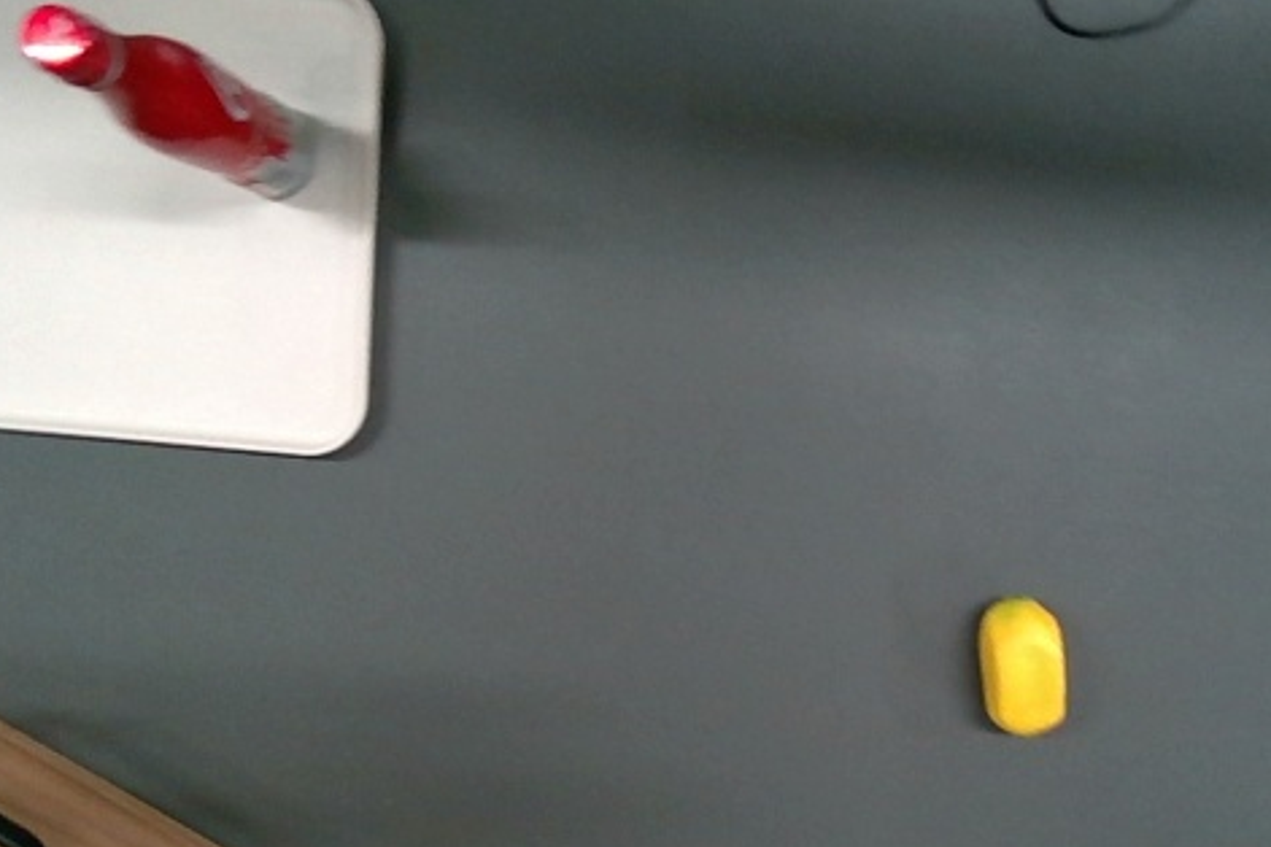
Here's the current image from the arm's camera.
estimated width of the bottle at 190,101 (centimeters): 4.9
measured depth of the tray at 122,316 (centimeters): 60.6
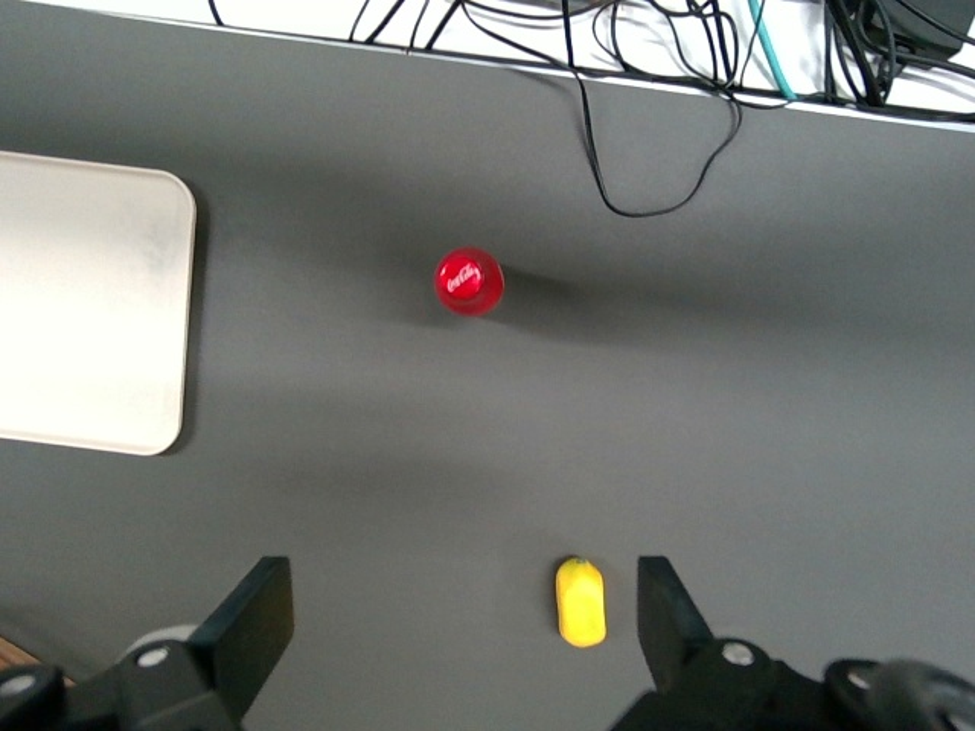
estimated width of the lemon at 579,602 (centimeters): 4.4
measured depth of the tray at 84,326 (centimeters): 55.3
